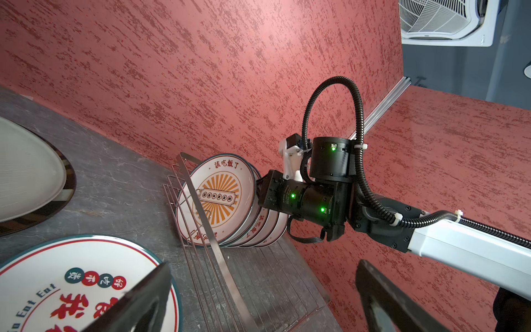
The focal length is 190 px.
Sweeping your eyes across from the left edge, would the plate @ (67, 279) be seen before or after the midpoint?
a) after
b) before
b) before

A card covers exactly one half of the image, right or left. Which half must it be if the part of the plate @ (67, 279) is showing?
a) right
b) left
a) right

